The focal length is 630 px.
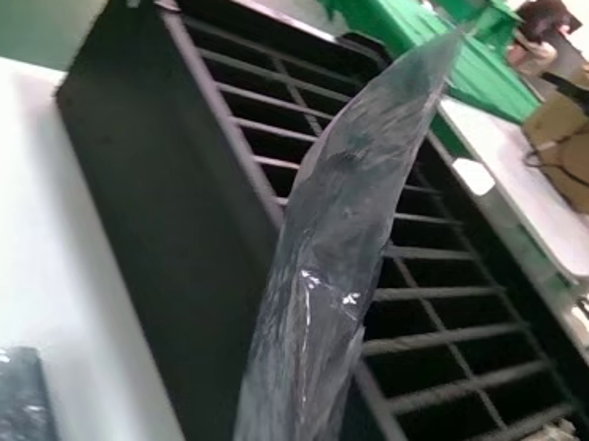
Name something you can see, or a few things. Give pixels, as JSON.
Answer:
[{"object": "packaging", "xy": [343, 223]}]

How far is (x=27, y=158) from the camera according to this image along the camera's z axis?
18.76 inches

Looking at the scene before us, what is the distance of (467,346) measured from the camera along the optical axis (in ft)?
1.63

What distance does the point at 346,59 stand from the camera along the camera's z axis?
0.67 metres

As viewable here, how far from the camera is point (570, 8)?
5722mm

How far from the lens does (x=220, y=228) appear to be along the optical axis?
0.39 meters

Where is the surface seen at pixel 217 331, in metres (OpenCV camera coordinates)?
(-0.048, 0.069, 0.384)

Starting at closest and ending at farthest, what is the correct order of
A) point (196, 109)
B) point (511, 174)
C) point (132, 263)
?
point (196, 109)
point (132, 263)
point (511, 174)

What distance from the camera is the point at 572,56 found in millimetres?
5756

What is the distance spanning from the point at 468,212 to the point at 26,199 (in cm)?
39.8

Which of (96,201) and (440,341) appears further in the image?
(96,201)

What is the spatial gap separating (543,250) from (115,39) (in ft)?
3.73

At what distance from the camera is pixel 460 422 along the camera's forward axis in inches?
17.01

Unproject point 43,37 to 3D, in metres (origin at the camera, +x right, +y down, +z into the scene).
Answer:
(-0.887, -0.646, 2.198)

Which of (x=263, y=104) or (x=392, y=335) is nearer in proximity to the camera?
(x=392, y=335)

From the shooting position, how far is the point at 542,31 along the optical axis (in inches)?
226.03

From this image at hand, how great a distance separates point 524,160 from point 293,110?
4.332 feet

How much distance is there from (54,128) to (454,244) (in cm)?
37.4
